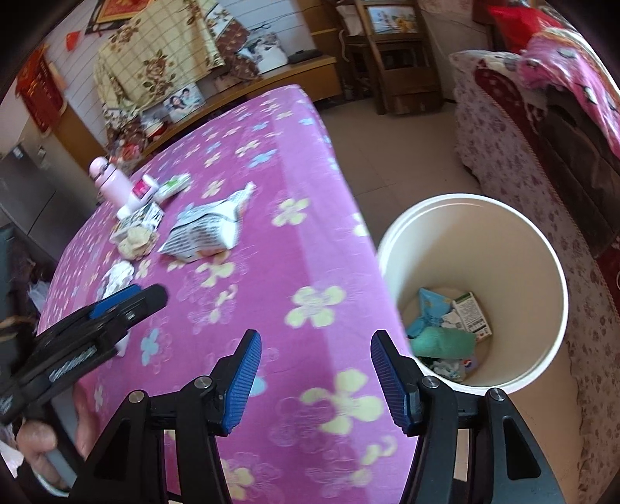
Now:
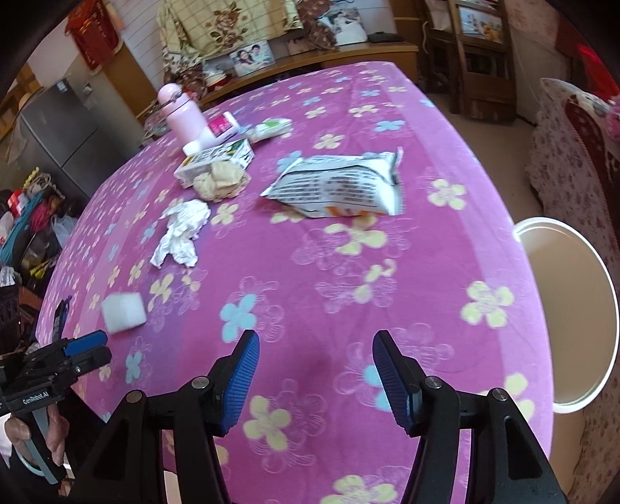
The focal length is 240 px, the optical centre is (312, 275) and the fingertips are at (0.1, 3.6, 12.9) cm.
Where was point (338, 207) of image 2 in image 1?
[202, 250]
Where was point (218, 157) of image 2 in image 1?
[133, 223]
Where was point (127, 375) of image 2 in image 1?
[96, 405]
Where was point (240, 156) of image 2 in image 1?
[150, 218]
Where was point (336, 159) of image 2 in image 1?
[204, 208]
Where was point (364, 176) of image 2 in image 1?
[211, 221]
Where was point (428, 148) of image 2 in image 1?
[286, 172]
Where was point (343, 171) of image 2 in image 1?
[199, 221]
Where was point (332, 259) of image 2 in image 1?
[198, 292]
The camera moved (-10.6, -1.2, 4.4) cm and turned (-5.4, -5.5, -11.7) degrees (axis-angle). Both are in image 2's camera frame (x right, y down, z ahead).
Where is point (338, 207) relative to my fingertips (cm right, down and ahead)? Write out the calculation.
Match in image 1: (202, 250)
Lens distortion: too large to triangulate
Estimated depth ≈ 19.8 cm
Right of the camera ≈ 2.2 cm
Down from the camera ≈ -5.8 cm
From the fingertips = (right, down, depth) − fingertips = (2.2, -5.8, 19.8) − (0.1, 3.6, 12.9) = (2.1, -9.4, 6.9) cm
Between the fingers? no
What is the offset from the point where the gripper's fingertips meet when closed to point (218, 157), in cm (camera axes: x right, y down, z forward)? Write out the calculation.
Match in image 1: (133, 223)
Lens distortion: too large to triangulate
Estimated depth ≈ 26.5 cm
Right of the camera ≈ -12.2 cm
Down from the camera ≈ -15.2 cm
From the fingertips = (right, down, depth) − fingertips = (-12.2, -15.2, 26.5) − (0.1, 3.6, 12.9) = (-12.3, -18.8, 13.6) cm
Between the fingers? no
